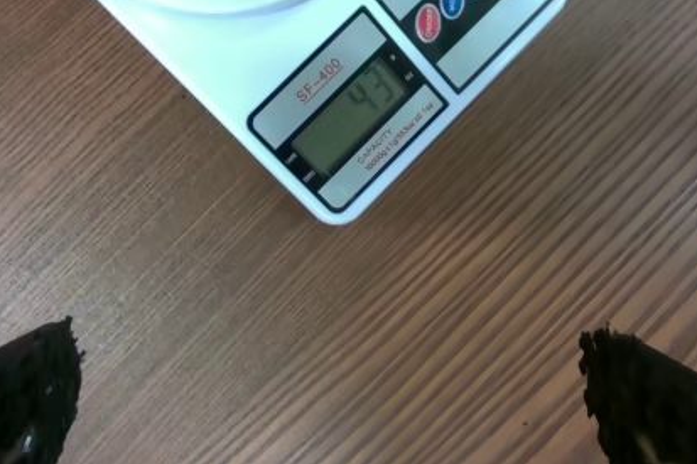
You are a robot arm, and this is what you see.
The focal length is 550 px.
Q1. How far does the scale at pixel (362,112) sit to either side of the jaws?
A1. right 0.7 centimetres

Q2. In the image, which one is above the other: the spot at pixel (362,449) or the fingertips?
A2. the fingertips

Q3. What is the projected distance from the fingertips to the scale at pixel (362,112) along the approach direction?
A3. 14.2 centimetres

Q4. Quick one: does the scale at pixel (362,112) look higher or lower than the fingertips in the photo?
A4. higher

